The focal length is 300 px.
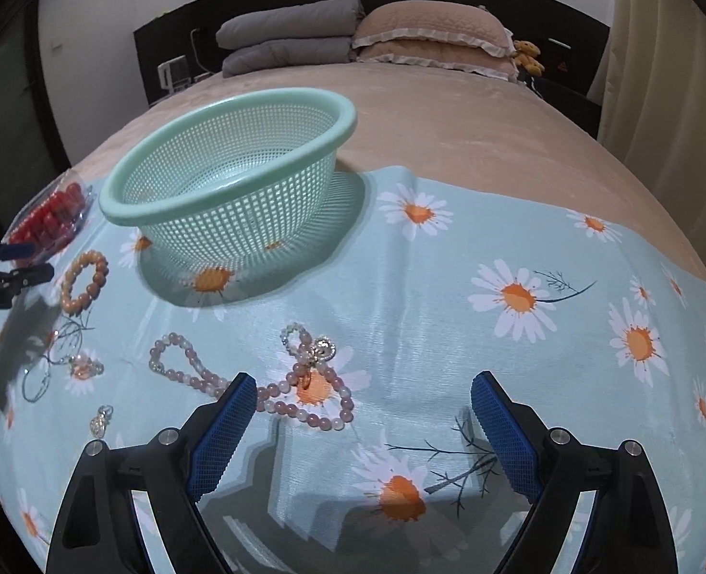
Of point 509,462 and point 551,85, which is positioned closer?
point 509,462

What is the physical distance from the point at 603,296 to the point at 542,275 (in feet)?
0.180

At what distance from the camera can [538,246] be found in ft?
0.632

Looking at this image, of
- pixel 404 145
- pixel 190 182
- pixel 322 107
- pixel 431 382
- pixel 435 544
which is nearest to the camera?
pixel 435 544

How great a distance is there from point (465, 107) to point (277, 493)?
599mm

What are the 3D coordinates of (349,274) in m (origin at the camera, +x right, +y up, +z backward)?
(-0.002, 0.008, -0.184)

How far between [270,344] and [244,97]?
0.829ft

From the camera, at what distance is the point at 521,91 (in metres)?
0.731

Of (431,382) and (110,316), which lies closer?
(431,382)

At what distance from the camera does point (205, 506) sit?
0.098 meters

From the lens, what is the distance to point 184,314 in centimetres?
17.2

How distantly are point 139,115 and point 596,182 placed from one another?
8.318ft

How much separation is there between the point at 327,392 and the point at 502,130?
0.450m

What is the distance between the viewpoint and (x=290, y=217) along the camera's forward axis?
18.8 centimetres

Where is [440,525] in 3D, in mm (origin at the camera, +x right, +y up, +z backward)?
(37, -103, -93)

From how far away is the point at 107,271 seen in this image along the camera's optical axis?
0.199m

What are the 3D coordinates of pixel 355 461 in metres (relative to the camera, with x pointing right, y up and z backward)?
(0.001, -0.079, -0.118)

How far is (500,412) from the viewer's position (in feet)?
0.268

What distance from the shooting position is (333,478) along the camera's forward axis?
0.113 metres

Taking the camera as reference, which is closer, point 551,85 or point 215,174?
point 215,174

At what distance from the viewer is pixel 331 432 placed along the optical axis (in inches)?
5.05

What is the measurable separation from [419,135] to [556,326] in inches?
11.37

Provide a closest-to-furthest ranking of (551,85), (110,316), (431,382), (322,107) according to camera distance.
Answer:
(431,382)
(110,316)
(322,107)
(551,85)
